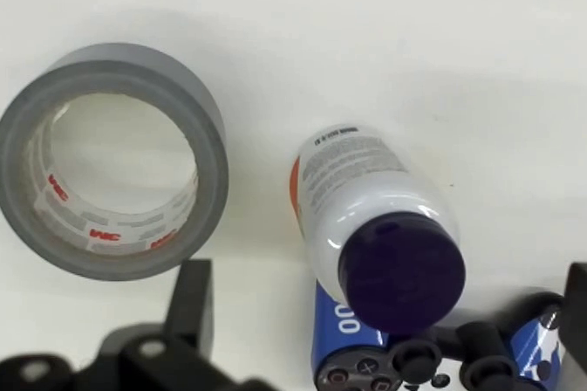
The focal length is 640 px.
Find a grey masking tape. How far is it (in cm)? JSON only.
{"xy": [110, 246], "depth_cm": 30.6}
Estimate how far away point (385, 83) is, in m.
0.325
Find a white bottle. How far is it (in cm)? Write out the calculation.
Pixel: (378, 229)
Endpoints: (310, 260), (436, 197)
Apparent size = √((436 - 310)² + (260 - 197)²) = 141 px
Physical size ≈ 5.6 cm
Distance = focal length × physical size / apparent size = 640 × 5.6 / 141 = 25.4 cm
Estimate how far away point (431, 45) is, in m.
0.320
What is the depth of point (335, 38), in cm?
31.4
